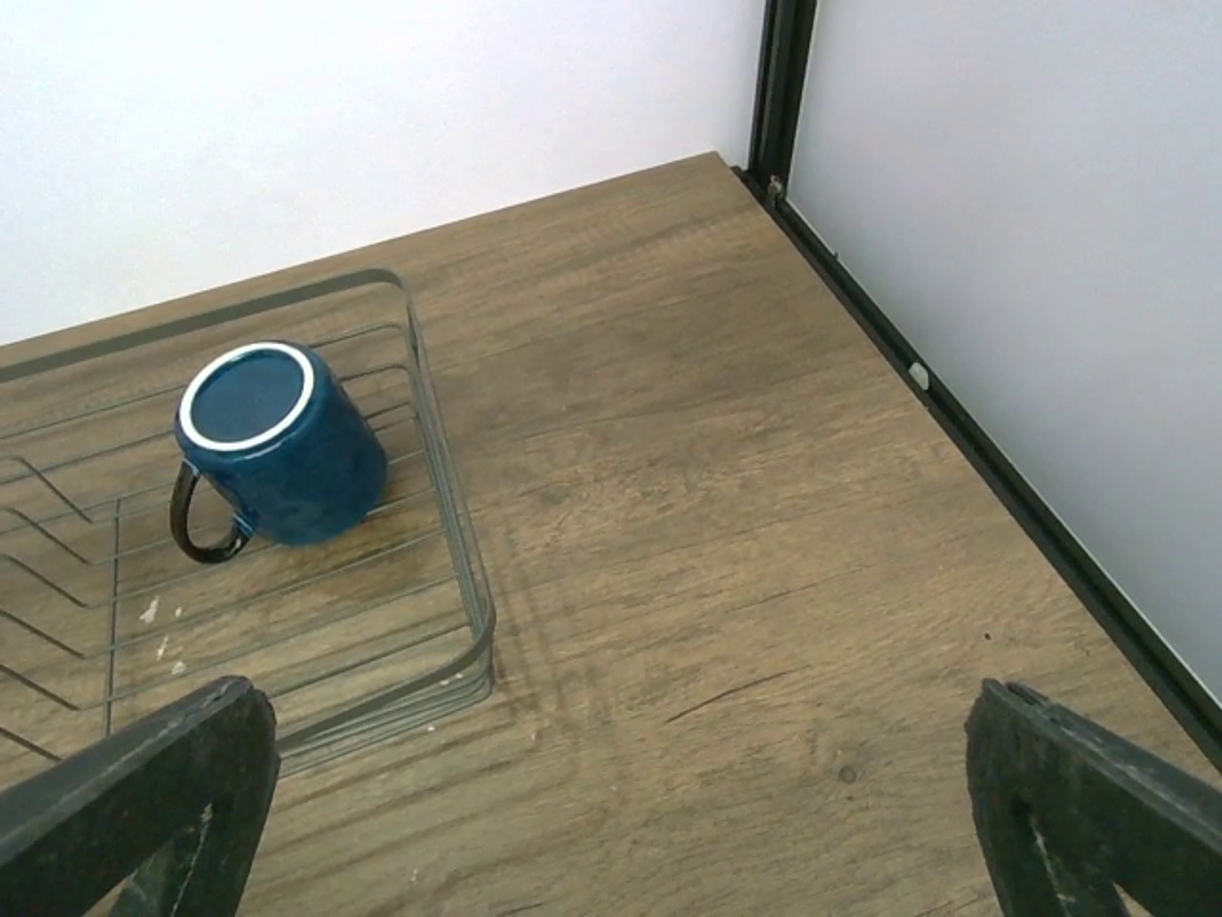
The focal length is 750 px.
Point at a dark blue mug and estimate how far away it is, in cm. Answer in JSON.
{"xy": [277, 449], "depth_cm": 37.0}
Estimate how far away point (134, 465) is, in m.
0.498
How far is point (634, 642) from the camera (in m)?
0.404
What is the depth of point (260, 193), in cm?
55.5
